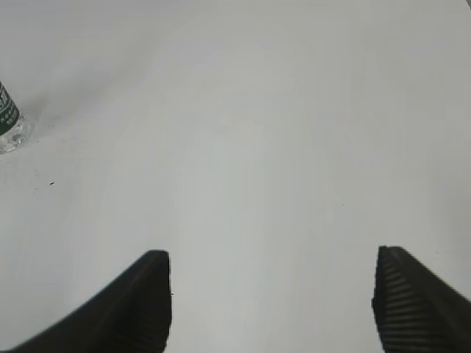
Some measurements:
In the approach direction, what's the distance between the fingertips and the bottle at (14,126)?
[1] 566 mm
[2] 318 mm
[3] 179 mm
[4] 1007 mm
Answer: 2
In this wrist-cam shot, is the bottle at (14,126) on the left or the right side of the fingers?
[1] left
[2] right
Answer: 1
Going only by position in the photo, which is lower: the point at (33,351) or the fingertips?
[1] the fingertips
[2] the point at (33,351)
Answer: 2
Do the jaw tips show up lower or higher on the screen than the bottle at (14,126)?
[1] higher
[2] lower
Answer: 2
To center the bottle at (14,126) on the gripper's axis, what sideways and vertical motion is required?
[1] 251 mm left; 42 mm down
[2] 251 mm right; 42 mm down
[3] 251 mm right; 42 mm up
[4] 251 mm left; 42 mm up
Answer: 1
